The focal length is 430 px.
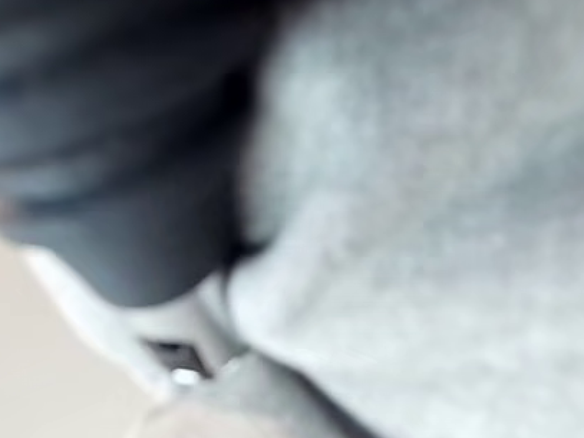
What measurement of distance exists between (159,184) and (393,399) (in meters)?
0.05

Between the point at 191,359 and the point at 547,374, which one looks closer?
the point at 547,374

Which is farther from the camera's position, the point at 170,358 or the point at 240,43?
the point at 170,358

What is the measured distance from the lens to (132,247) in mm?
66

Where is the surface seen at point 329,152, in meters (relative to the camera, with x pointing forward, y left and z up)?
(0.067, -0.005, 0.010)

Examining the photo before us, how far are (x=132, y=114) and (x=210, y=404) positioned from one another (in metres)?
0.06

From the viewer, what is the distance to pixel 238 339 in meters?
0.09

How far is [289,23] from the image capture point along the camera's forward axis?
0.213 ft

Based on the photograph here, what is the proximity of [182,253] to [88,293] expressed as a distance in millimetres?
29

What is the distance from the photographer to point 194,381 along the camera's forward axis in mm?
91

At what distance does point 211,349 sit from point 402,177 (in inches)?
2.00

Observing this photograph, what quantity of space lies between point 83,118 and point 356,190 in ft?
0.13

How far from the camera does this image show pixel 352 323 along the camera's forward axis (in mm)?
70

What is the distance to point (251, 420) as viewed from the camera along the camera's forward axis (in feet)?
0.28

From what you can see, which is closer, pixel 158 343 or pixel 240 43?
pixel 240 43

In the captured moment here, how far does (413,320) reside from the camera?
0.222 ft

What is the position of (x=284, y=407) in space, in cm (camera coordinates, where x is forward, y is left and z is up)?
(8.4, 0.1, -3.7)

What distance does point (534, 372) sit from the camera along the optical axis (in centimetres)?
6.5

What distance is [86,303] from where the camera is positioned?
87mm

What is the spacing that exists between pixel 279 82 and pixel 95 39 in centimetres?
2.6

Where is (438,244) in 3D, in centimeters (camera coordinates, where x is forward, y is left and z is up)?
(6.6, -2.1, -0.4)
